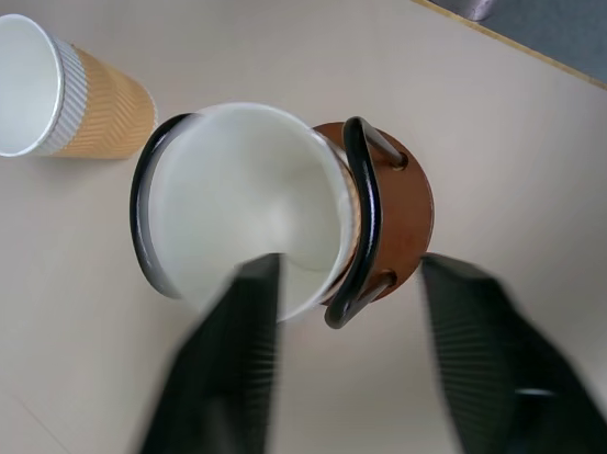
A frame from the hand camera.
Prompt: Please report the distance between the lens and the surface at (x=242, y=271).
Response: 0.10 meters.

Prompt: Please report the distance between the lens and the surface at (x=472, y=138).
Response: 0.23 meters.

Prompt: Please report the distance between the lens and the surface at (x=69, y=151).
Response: 0.24 meters.

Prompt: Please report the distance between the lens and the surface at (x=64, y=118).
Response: 0.21 meters.

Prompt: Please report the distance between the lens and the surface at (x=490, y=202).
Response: 0.22 meters.

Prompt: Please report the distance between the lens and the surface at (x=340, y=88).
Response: 0.25 meters.

